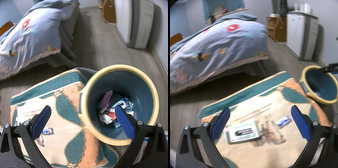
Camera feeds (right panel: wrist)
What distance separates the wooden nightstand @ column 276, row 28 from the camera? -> About 1046 millimeters.
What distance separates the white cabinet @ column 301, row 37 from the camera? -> About 629 millimeters.
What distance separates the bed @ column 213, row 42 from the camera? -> About 414 millimeters.
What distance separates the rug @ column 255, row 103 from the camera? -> About 329 millimeters.
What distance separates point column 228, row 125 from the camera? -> About 263 millimeters.
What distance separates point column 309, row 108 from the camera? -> About 258 millimeters.
